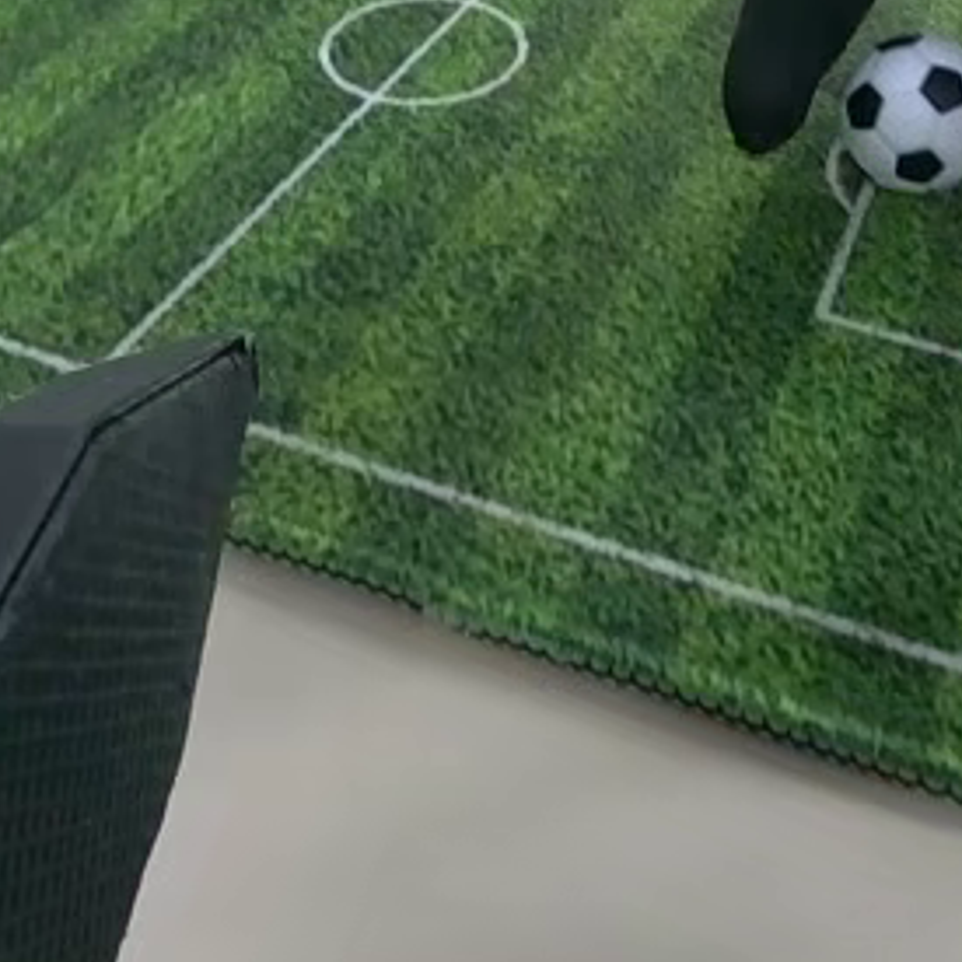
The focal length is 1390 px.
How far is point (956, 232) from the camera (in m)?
0.201
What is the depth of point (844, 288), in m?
0.189
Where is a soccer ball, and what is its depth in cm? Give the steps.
Pixel: (921, 110)
Edge pixels: (921, 36), (921, 190)
Apparent span = 190 − 36 = 154 px
Physical span ≈ 2.3 cm
Depth = focal length × physical span / apparent span = 1390 × 2.3 / 154 = 20.8 cm
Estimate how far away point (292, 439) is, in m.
0.158
